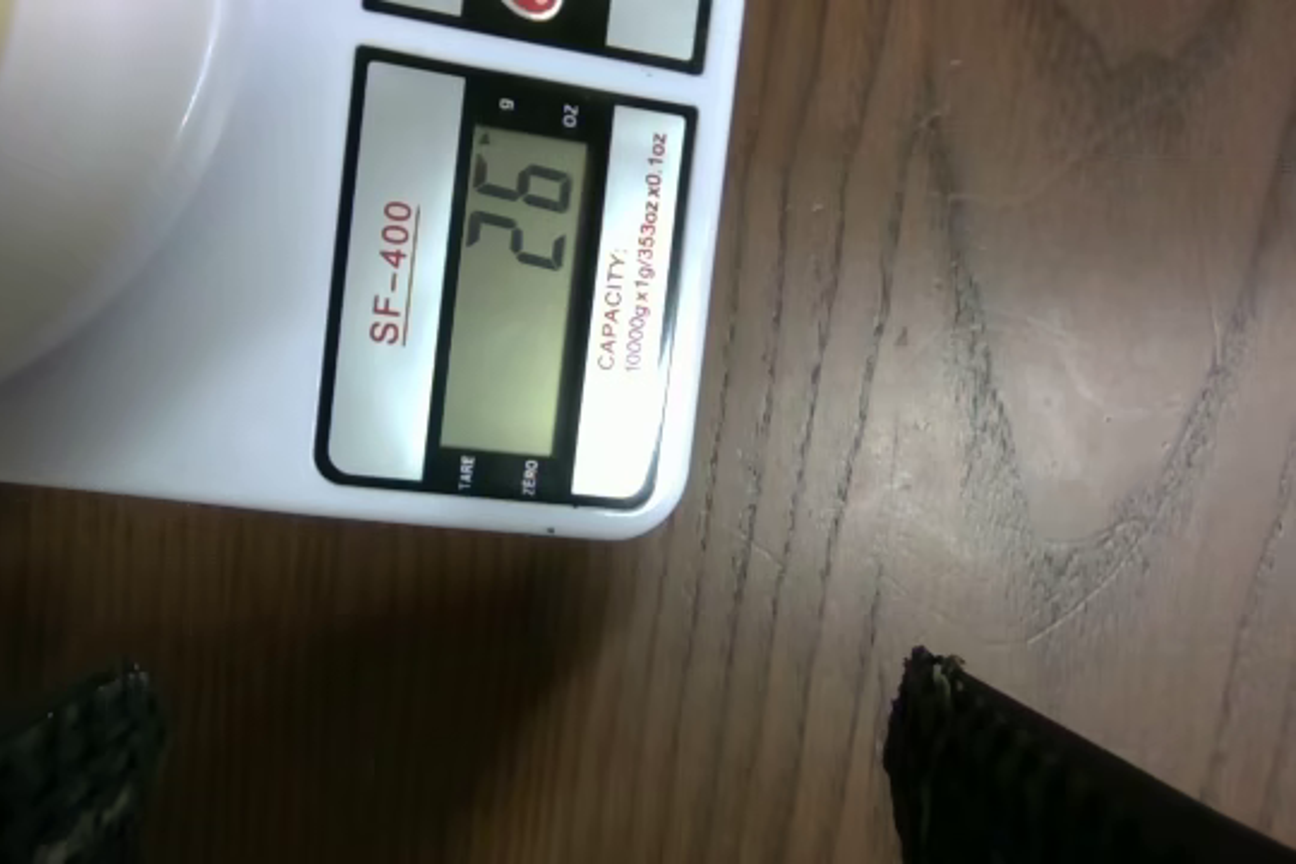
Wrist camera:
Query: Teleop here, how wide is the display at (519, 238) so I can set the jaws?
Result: 19 millimeters
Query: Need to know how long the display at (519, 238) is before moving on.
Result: 52 millimeters
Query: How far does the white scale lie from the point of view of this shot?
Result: 125 millimeters
